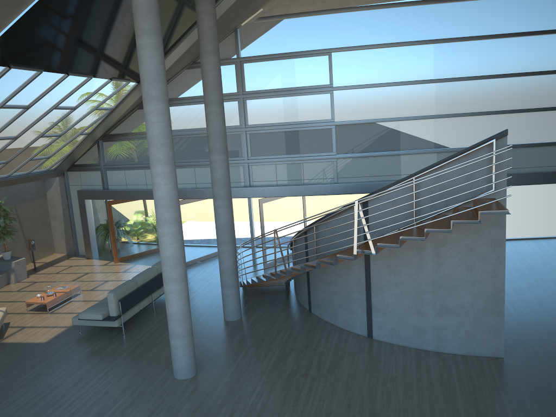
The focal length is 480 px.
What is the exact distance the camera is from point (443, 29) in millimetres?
12087

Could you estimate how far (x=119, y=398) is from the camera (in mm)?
7333

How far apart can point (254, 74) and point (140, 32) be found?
6.34m

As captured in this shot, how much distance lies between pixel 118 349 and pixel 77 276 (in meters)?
5.70

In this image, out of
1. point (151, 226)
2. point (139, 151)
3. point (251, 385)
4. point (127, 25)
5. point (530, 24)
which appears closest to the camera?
point (251, 385)

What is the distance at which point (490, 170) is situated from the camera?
7284mm

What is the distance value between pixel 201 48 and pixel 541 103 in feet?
28.5

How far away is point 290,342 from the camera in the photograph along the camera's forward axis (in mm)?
8819

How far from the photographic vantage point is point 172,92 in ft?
45.0

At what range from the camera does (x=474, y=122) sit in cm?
1242

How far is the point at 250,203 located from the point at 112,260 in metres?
5.21

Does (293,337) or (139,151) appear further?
(139,151)

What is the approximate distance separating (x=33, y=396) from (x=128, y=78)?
7420 millimetres

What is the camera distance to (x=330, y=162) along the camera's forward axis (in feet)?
42.6

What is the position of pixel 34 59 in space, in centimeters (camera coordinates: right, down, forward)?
(-433, -265, 856)

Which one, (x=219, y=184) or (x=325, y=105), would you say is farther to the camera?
(x=325, y=105)

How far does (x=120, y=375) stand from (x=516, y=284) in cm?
861

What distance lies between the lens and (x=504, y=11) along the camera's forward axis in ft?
39.0

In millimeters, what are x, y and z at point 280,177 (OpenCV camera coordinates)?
(83, -848, 13317)

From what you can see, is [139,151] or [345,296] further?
[139,151]

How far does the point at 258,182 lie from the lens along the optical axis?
13.5 m

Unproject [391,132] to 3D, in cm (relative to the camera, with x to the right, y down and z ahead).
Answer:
(297, -199, 1263)

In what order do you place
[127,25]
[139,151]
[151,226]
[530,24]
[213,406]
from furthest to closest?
[151,226] > [139,151] > [530,24] > [127,25] > [213,406]
